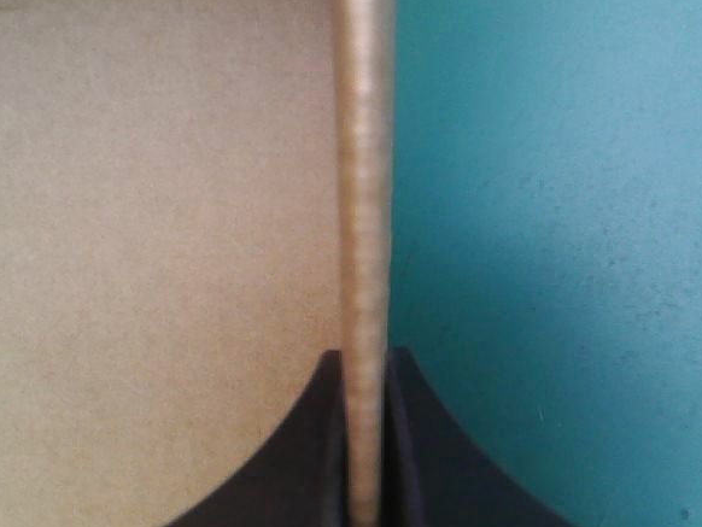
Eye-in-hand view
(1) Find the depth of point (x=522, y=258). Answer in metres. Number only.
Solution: 0.336
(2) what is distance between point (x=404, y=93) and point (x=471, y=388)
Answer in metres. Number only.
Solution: 0.190
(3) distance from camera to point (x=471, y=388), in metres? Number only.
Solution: 0.337
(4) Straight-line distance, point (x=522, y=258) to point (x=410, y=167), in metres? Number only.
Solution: 0.092
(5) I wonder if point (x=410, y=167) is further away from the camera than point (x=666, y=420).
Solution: Yes
